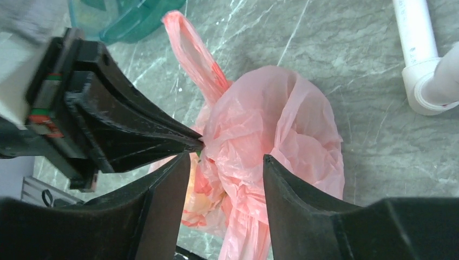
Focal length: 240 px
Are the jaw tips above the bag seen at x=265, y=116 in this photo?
no

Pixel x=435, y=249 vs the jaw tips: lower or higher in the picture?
lower

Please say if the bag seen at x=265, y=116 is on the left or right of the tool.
right

